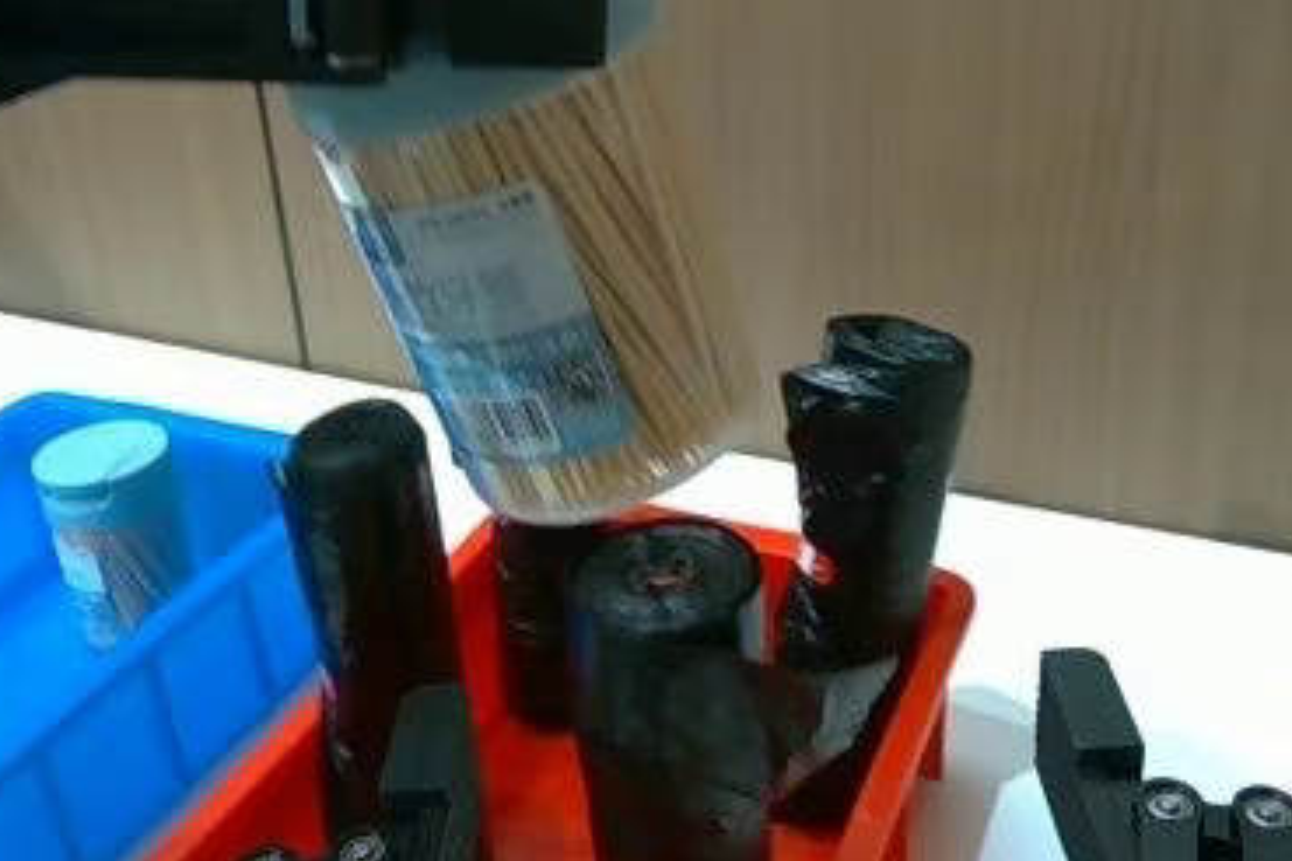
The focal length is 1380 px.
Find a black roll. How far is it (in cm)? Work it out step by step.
Pixel: (667, 607)
Edges: (583, 771), (772, 760)
Span in pixels = √((772 - 583)² + (771 - 760)²) = 189 px
True span ≈ 4.4 cm
Depth = focal length · true span / span in pixels = 1380 · 4.4 / 189 = 32.1 cm
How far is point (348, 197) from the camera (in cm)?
17.7
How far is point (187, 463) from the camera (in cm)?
56.4
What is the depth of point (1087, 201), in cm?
56.8
